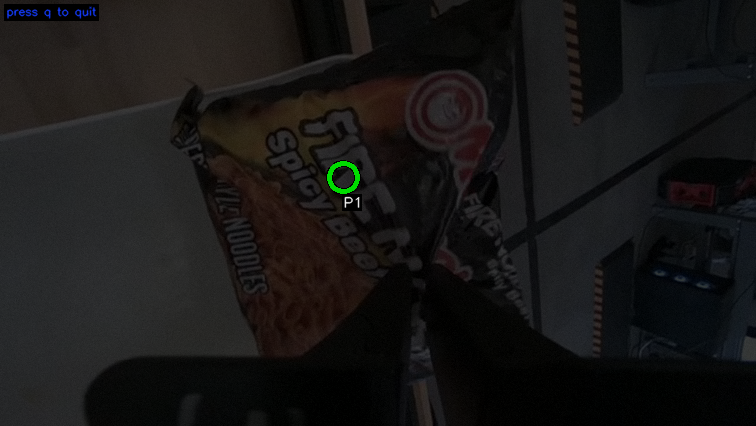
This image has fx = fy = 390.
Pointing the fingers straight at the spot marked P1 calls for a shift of 2.2cm to the left and 2.8cm up.
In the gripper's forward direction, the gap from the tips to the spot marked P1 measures 0.7cm.
